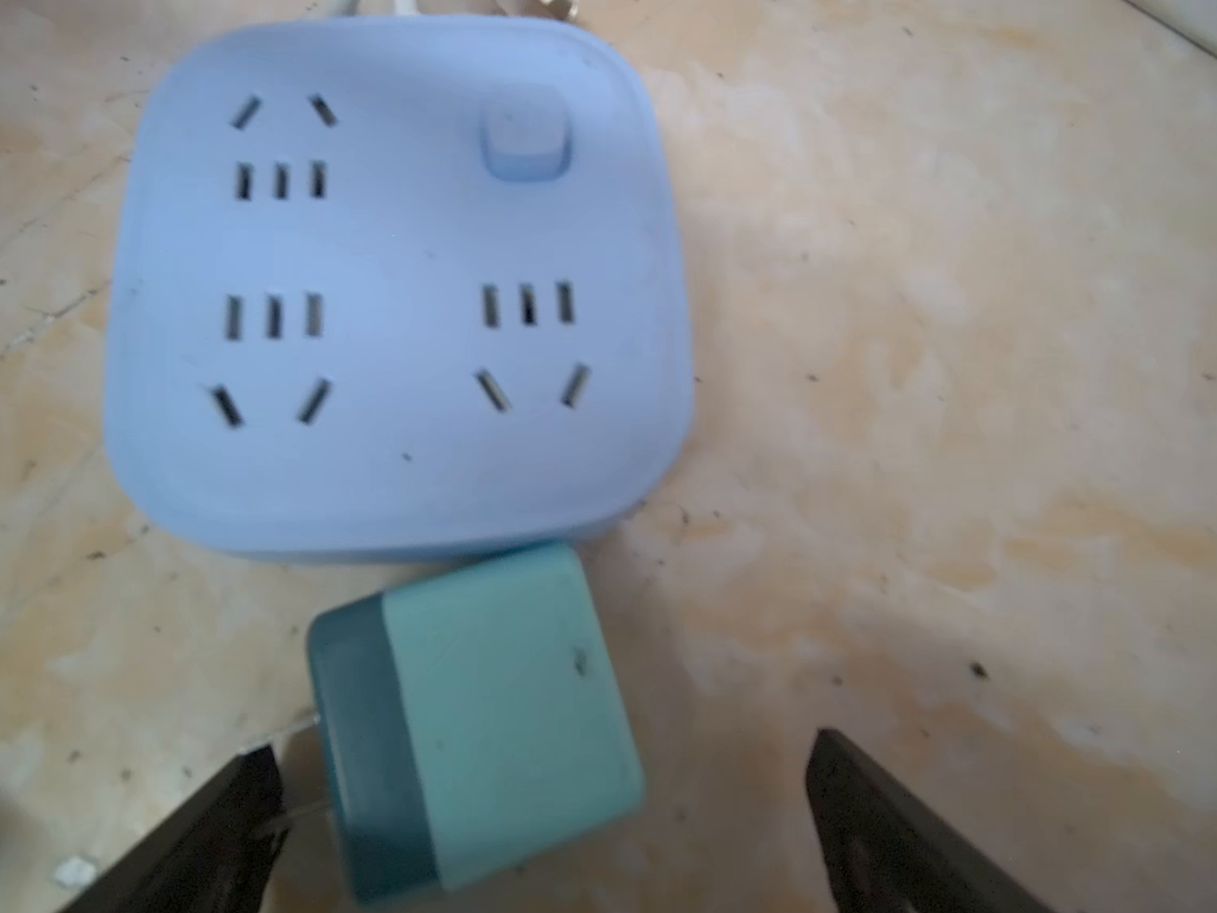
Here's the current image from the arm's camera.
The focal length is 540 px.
A grasp on the eighth plug @ <491, 727> requires a jaw opening of about 4.4 cm.
The distance from the eighth plug @ <491, 727> to the blue strip @ <393, 290> is 6.9 cm.
